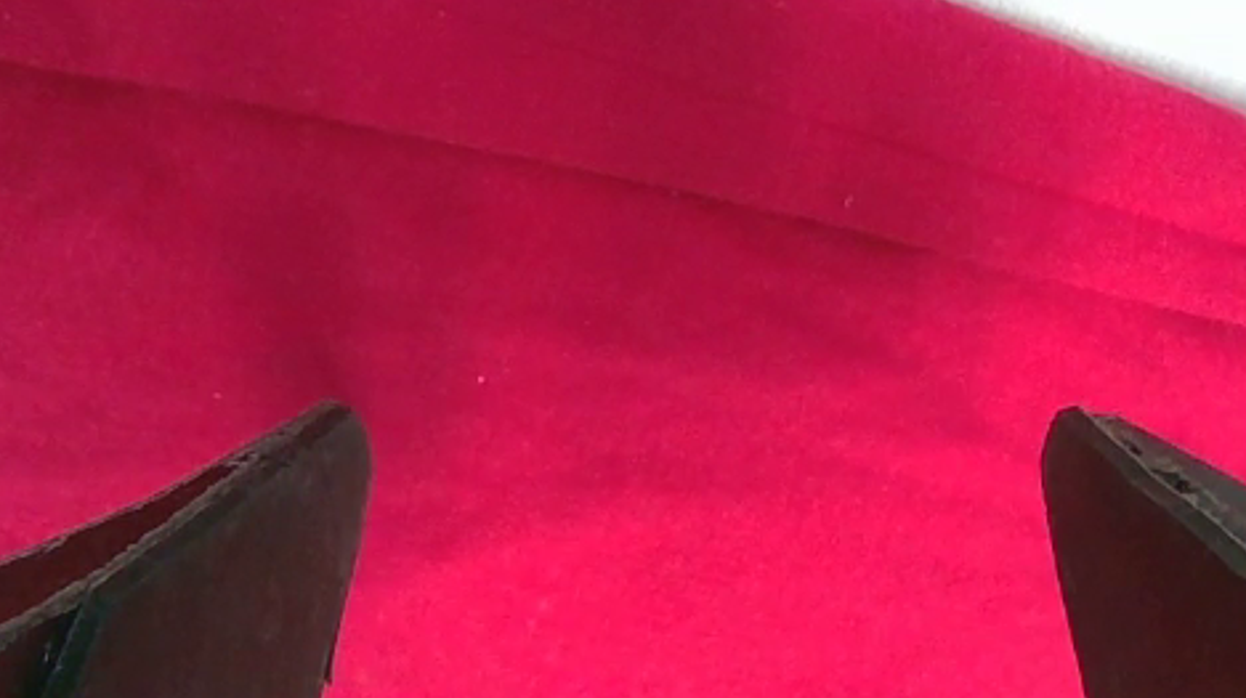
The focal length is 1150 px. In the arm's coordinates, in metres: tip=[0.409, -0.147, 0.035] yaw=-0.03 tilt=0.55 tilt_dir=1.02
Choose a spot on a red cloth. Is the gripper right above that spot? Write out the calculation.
Red cloth: pixel (681, 264)
Going straight down, the gripper lands at: (678, 362)
Error right in the picture: about 0.002 m
Error up in the picture: about 0.016 m
Picture right, in the arm's axes = (cos(yaw), sin(yaw)) = (cos(-0.03), sin(-0.03)) = (1.000, -0.030)
Picture up, in the arm's axes = (-sin(yaw), cos(yaw)) = (0.030, 1.000)
Move = error right * picture right + error up * picture up = 0.002 * (1.000, -0.030) + 0.016 * (0.030, 1.000) = (0.002, 0.016) m
Goal = tip + move = (0.409, -0.147) + (0.002, 0.016) = (0.411, -0.131) m
Length of the move = sqrt(0.002^2 + 0.016^2) = 0.016 m
Lined up (within 0.02 m)? 0.016 < 0.02, so yes
